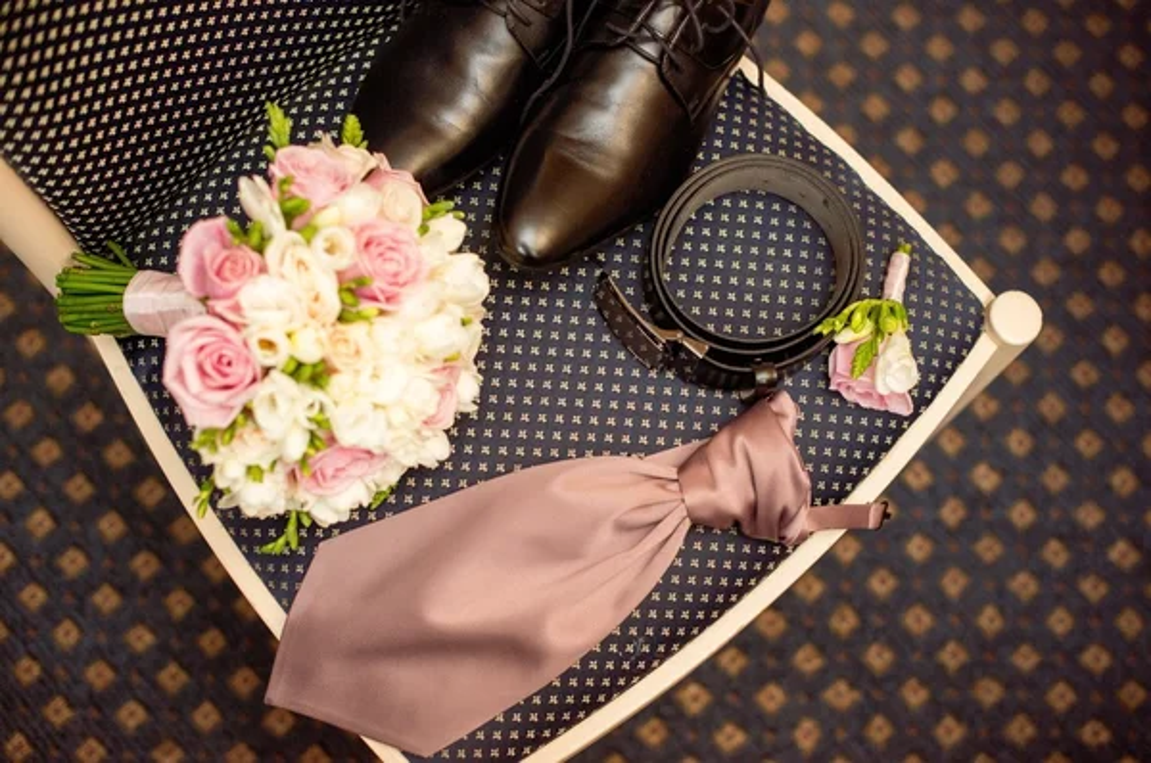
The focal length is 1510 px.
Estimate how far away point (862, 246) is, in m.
0.972
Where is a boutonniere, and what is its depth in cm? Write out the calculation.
Position in the image: (875, 346)
Edges: (868, 407), (900, 244)
Apparent size = √((900 - 868)² + (407 - 244)²) = 166 px
Real size ≈ 10.7 cm
Distance from the camera = focal length × real size / apparent size = 1510 × 10.7 / 166 = 97.3 cm
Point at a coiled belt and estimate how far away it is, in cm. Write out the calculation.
Position in the image: (699, 340)
Edges: (649, 367), (833, 184)
Apparent size = √((833 - 649)² + (367 - 184)²) = 260 px
Real size ≈ 16.7 cm
Distance from the camera = focal length × real size / apparent size = 1510 × 16.7 / 260 = 97.0 cm
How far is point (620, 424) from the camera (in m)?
0.989
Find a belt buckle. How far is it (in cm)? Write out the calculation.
Position in the image: (645, 332)
Edges: (595, 292), (693, 367)
Apparent size = √((693 - 595)² + (367 - 292)²) = 123 px
Real size ≈ 7.9 cm
Distance from the camera = focal length × real size / apparent size = 1510 × 7.9 / 123 = 97.0 cm
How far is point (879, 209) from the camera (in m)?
1.018
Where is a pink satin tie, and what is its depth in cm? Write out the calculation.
Position in the image: (524, 578)
Edges: (265, 698), (795, 457)
Apparent size = √((795 - 265)² + (698 - 457)²) = 582 px
Real size ≈ 36.6 cm
Distance from the camera = focal length × real size / apparent size = 1510 × 36.6 / 582 = 95.0 cm
